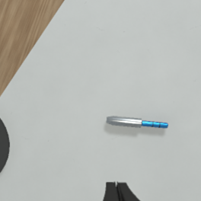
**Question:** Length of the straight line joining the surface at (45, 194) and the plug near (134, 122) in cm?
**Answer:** 13.3 cm

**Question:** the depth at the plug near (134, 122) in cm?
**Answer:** 27.2 cm

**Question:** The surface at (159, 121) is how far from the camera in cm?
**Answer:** 28.2 cm

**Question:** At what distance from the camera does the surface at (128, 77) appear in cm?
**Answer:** 28.5 cm

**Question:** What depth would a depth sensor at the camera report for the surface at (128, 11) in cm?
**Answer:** 28.9 cm

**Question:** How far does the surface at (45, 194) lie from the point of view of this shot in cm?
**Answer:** 27.9 cm

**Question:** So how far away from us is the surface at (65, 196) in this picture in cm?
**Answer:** 27.9 cm

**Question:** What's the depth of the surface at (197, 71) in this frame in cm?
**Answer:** 28.5 cm

